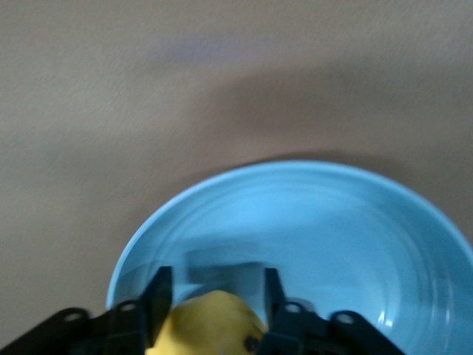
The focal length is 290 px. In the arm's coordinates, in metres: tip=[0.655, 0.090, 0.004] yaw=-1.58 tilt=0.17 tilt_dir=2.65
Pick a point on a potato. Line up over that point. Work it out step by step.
Potato: pixel (210, 325)
Spot straight below the gripper: (219, 282)
Gap right in the picture ≈ -0.001 m
Gap up in the picture ≈ -0.003 m
Picture right, in the arm's axes = (cos(yaw), sin(yaw)) = (cos(-1.58), sin(-1.58)) = (-0.009, -1.000)
Picture up, in the arm's axes = (-sin(yaw), cos(yaw)) = (1.000, -0.009)
Move = gap right × picture right + gap up × picture up = -0.001 × (-0.009, -1.000) + (-0.003) × (1.000, -0.009) = (-0.003, 0.001) m
Target = tip + move = (0.655, 0.090) + (-0.003, 0.001) = (0.652, 0.091) m
Distance to move = √((-0.003)² + 0.001²) = 0.003 m
Already lined up (within 0.02 m)? 0.003 < 0.02, so yes
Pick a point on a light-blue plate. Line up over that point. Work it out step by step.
Light-blue plate: pixel (332, 229)
Spot straight below the gripper: (219, 282)
Gap right in the picture ≈ 0.063 m
Gap up in the picture ≈ 0.033 m
Picture right, in the arm's axes = (cos(yaw), sin(yaw)) = (cos(-1.58), sin(-1.58)) = (-0.009, -1.000)
Picture up, in the arm's axes = (-sin(yaw), cos(yaw)) = (1.000, -0.009)
Move = gap right × picture right + gap up × picture up = 0.063 × (-0.009, -1.000) + 0.033 × (1.000, -0.009) = (0.032, -0.063) m
Target = tip + move = (0.655, 0.090) + (0.032, -0.063) = (0.687, 0.027) m
Distance to move = √(0.032² + (-0.063)²) = 0.071 m
Already lined up (within 0.02 m)? 0.071 ≥ 0.02, so no
